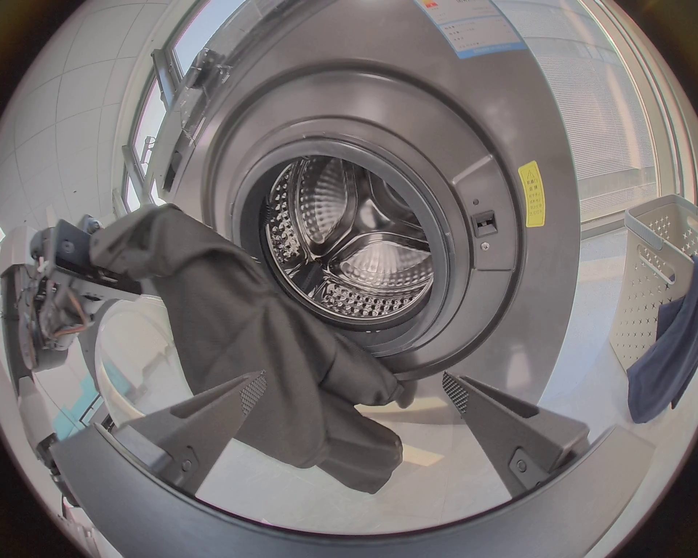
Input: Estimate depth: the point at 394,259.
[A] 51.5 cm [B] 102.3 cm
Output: [A]
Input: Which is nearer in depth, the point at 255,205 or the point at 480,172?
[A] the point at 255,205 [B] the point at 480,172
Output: [B]
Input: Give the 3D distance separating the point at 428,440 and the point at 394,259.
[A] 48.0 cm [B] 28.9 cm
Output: [A]
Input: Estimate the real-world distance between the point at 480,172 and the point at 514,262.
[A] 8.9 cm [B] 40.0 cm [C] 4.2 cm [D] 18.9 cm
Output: [A]
